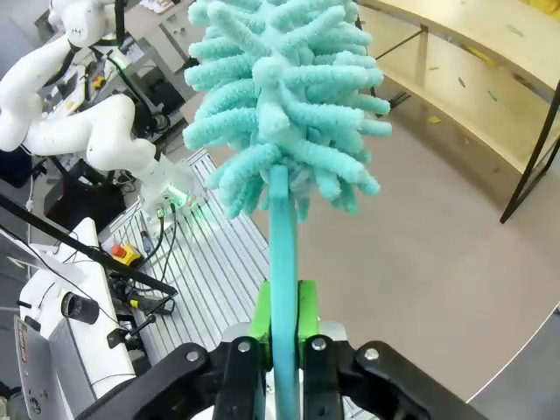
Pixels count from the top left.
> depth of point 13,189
I'd say 228 cm.
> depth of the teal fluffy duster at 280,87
I'd say 9 cm.
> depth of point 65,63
I'd say 63 cm.
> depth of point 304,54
I'd say 10 cm.
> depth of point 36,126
I'd say 70 cm.
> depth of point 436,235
I'd say 56 cm.
